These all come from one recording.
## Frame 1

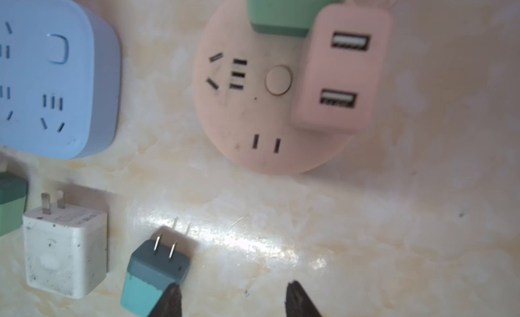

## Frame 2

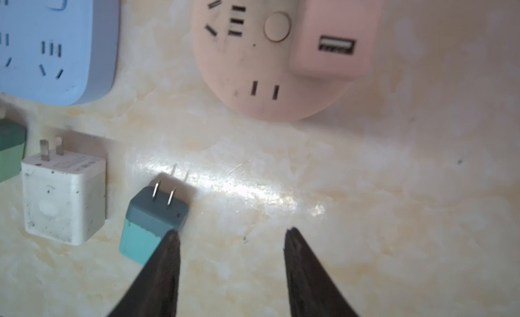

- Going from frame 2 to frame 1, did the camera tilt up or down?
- up
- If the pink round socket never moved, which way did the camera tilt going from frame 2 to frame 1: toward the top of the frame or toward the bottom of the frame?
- toward the top of the frame
